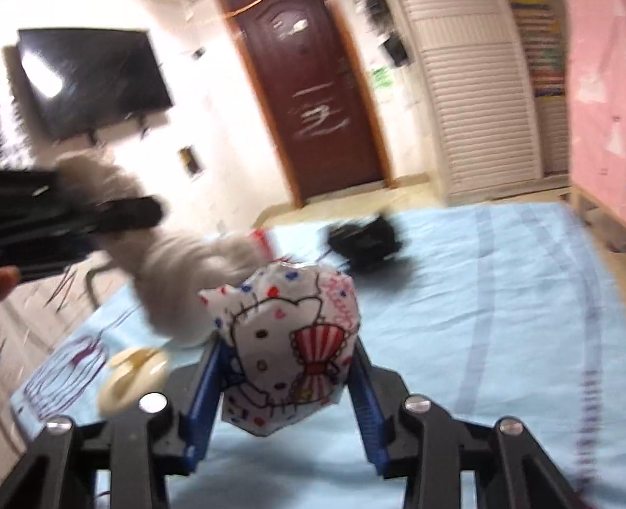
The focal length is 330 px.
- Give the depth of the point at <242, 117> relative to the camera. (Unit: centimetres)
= 250
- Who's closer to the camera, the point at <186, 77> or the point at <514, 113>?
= point at <514, 113>
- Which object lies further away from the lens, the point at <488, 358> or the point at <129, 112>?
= point at <129, 112>
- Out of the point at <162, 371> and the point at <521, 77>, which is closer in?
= point at <162, 371>
